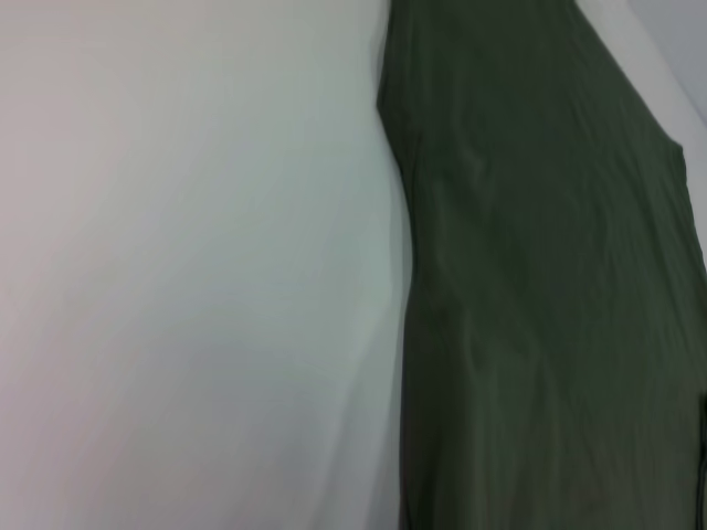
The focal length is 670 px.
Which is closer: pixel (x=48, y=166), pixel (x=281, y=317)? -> pixel (x=48, y=166)
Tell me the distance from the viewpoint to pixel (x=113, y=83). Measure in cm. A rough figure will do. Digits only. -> 20
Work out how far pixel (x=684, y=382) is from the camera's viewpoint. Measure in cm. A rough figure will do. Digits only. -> 51
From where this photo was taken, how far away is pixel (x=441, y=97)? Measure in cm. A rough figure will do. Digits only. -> 37
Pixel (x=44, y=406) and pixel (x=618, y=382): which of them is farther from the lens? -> pixel (x=618, y=382)
